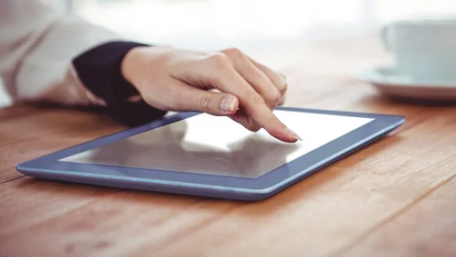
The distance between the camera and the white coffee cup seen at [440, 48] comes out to 0.893 meters.
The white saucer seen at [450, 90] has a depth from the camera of 0.864 meters.
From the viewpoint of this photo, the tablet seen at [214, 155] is 0.660 meters away.
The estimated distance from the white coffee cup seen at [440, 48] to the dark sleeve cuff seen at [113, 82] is 0.302 meters.
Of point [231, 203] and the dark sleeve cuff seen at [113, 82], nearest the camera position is point [231, 203].
